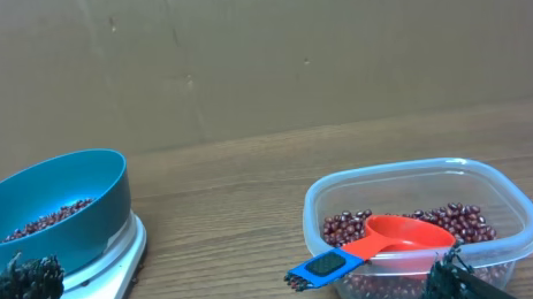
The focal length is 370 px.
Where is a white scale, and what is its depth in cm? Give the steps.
Position in the image: (96, 286)
Endpoints: (75, 272), (123, 297)
Span in the image = sqrt((123 - 75)**2 + (297 - 272)**2) = 54 px
True span ~ 5.1 cm
Depth = focal length * true span / span in the image = 370 * 5.1 / 54 = 34.9 cm
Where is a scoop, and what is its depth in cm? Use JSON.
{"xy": [398, 234], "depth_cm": 28.2}
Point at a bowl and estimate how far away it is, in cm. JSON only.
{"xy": [83, 174], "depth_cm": 44.5}
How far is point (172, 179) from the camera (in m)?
0.561
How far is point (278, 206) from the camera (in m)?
0.444
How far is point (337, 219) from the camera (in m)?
0.339
